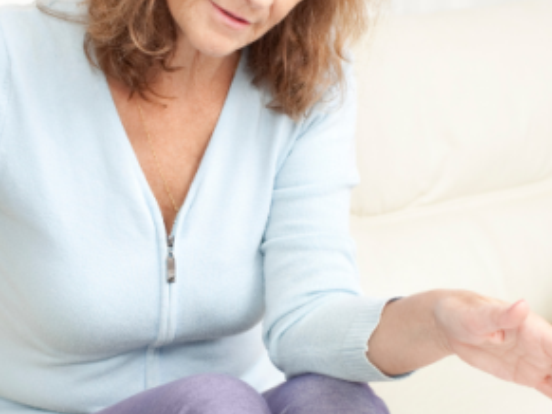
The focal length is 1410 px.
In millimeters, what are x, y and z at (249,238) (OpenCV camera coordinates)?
(-29, 34, 1531)

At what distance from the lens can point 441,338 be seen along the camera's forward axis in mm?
1266

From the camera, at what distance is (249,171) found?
1547mm

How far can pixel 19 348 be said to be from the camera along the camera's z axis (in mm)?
1465

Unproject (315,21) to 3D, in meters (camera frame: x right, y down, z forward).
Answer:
(0.04, -0.21, 1.59)

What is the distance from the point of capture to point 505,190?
2.50 metres

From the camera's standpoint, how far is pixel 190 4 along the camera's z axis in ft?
4.80

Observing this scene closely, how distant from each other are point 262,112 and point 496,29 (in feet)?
3.58

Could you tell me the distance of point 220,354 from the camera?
1.54m

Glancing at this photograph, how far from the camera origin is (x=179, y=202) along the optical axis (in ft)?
4.99

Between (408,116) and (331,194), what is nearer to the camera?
(331,194)

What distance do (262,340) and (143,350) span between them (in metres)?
0.18

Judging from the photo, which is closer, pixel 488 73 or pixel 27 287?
pixel 27 287

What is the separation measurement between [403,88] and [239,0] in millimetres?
944

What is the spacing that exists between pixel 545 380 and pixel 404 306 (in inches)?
7.4

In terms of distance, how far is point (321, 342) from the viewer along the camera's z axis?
1400 millimetres

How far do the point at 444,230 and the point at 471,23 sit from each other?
17.1 inches

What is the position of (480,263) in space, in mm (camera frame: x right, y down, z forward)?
(331, 90, 2314)

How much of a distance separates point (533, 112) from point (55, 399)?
4.33 ft

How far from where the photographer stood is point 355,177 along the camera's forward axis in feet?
5.43
